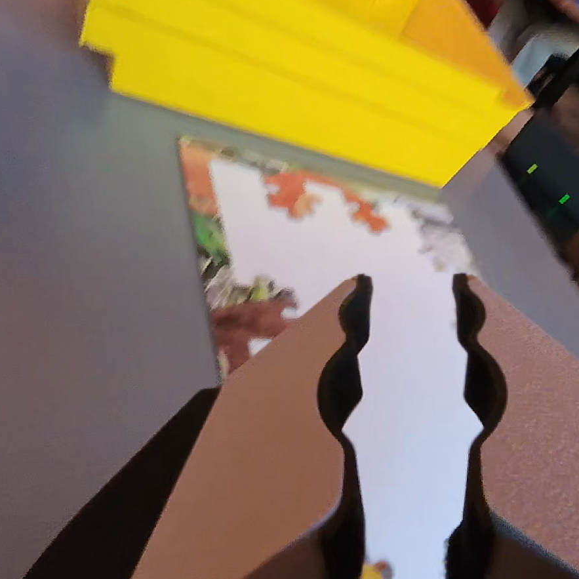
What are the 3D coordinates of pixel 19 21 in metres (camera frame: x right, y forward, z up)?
(-0.144, 0.364, 0.151)

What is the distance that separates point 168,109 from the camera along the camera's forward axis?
0.369 metres

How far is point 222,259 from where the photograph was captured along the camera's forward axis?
0.301 m

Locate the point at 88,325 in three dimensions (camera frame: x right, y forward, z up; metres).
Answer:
(-0.078, 0.247, -0.016)

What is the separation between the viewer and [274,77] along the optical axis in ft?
1.167

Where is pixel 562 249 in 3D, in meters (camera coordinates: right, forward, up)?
(0.282, 0.496, 0.042)

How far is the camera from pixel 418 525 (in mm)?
236

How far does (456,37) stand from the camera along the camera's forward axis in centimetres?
47.6

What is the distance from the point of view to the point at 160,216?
0.306 metres

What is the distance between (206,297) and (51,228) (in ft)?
0.232

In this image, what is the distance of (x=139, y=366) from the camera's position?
9.57 inches

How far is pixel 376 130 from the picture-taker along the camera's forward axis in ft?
1.313

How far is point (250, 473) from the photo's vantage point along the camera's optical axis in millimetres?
80
